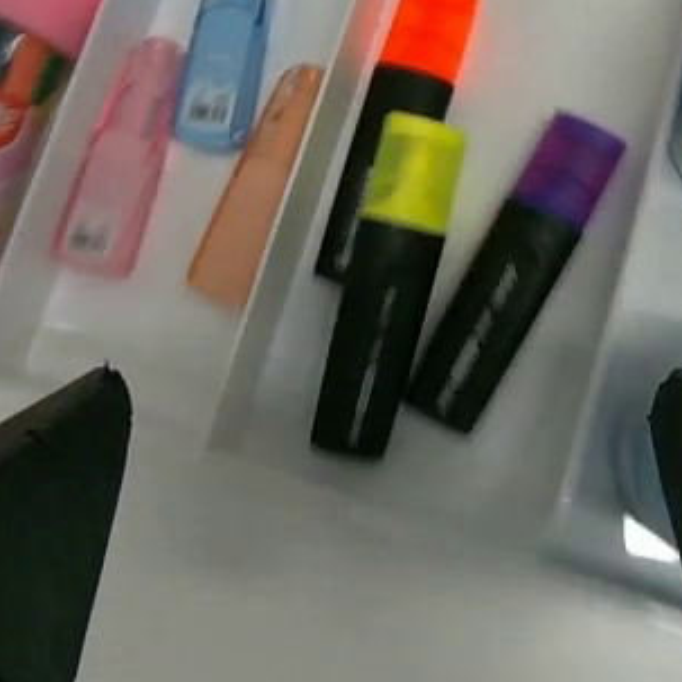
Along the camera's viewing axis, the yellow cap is 26.5 cm out.
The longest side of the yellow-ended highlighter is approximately 10.2 cm.
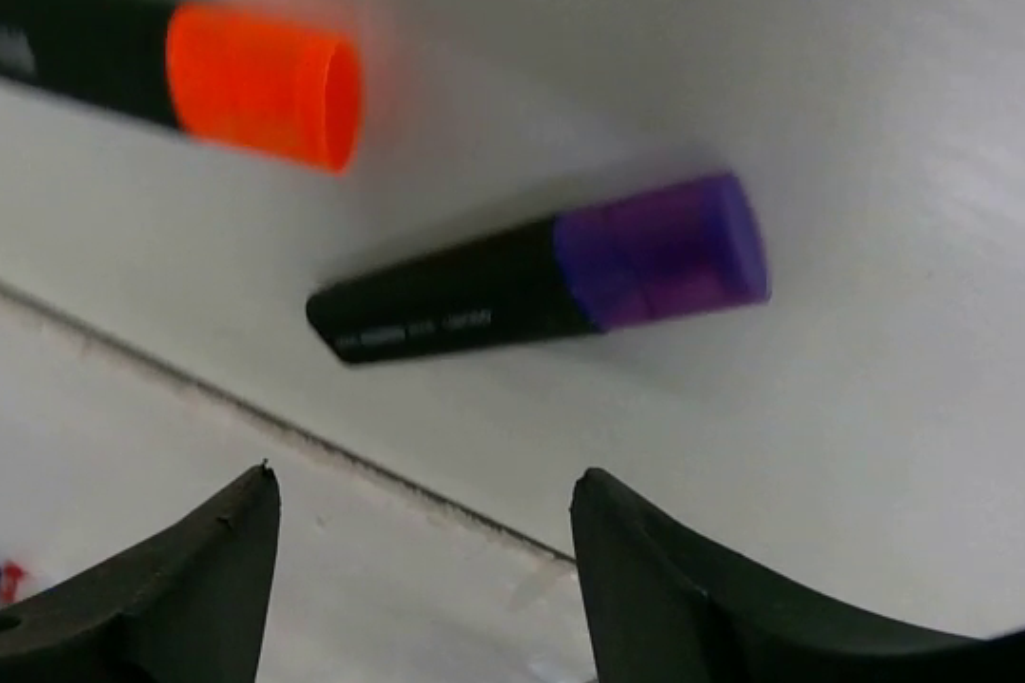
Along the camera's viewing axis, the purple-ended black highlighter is 13.0 cm out.
